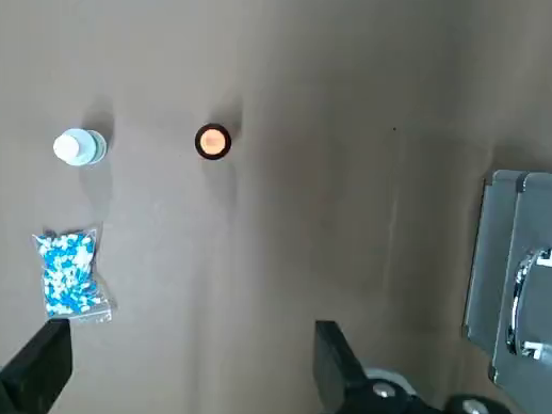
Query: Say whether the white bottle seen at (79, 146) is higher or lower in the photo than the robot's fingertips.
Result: higher
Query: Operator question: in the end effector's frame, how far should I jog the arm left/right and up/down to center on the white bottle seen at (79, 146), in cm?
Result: left 15.8 centimetres, up 6.2 centimetres
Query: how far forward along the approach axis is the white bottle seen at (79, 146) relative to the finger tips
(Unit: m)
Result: 0.333 metres
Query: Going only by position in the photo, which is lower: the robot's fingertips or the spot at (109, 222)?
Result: the robot's fingertips
